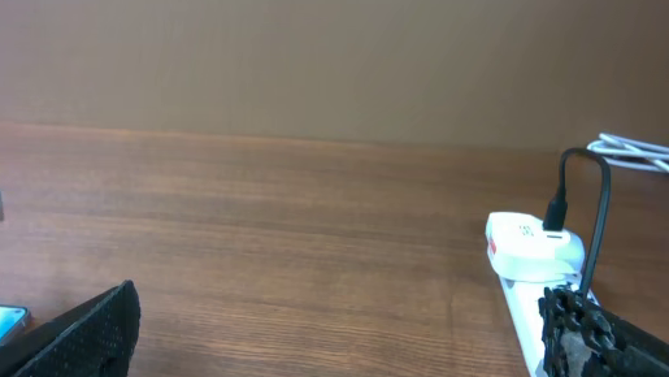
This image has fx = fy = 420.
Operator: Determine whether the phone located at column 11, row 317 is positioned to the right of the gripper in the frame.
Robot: No.
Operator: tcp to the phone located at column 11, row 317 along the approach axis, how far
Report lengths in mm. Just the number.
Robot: 157
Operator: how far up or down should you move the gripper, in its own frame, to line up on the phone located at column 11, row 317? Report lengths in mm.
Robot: down 168
